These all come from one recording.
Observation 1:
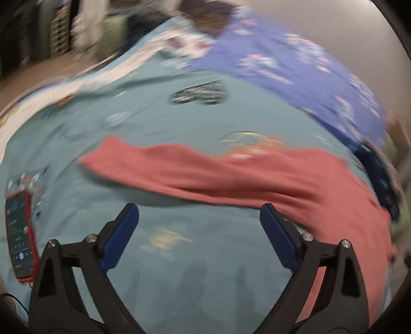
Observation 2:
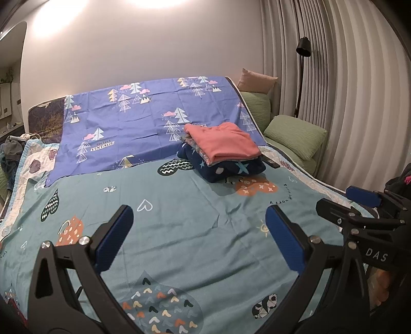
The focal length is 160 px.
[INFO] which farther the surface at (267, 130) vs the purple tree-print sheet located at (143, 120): the surface at (267, 130)
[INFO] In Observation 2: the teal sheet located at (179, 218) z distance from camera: 35.0 centimeters
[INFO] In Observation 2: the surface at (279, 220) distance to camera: 8.8 centimeters
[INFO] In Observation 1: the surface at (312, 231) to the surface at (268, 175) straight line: 9.6 centimeters
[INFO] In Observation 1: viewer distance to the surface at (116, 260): 6.7 centimeters
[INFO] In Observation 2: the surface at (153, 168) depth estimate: 56.4 centimeters
